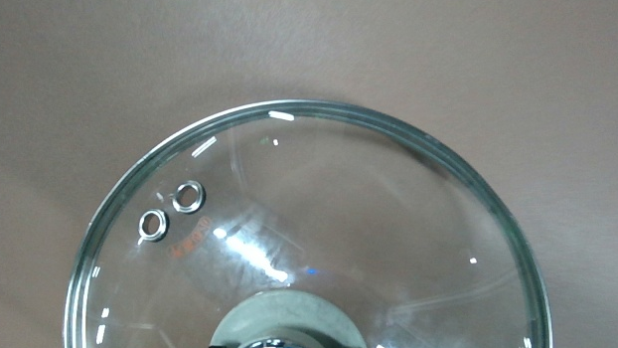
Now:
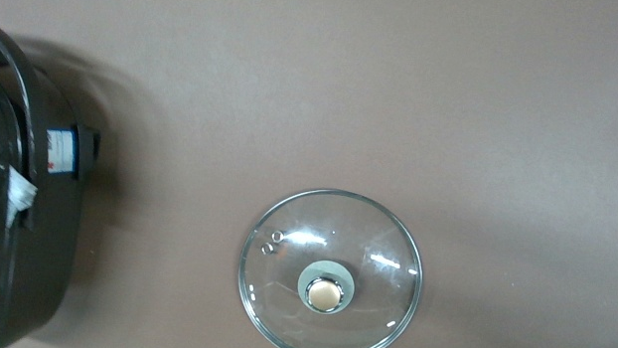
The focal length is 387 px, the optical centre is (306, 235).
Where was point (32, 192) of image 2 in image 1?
out of view
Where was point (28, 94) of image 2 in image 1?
out of view
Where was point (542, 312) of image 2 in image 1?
out of view
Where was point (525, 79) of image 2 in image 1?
out of view
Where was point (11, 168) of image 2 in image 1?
out of view
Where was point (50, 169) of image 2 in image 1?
out of view
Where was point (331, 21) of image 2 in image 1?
out of view
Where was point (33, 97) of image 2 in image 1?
out of view
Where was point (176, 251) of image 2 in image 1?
out of view
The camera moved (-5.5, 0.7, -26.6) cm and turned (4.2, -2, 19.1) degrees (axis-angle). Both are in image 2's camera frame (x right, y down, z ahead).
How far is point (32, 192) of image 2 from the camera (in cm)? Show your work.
Match in image 1: out of view, so can't triangulate
Depth by eye ≈ 37.2 cm
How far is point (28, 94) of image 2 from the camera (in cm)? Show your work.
Match in image 1: out of view, so can't triangulate
Depth by eye ≈ 35.7 cm
